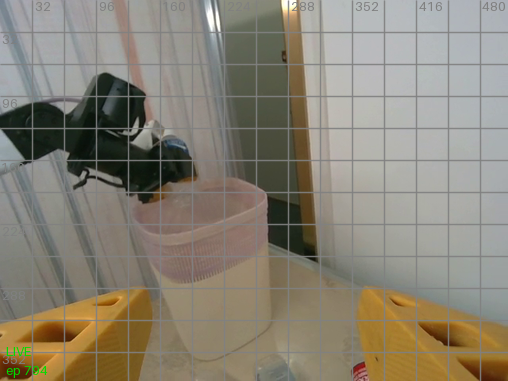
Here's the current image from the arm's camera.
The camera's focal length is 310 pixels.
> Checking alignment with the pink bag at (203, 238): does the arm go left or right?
left
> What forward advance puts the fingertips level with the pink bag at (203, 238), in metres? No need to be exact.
0.36 m
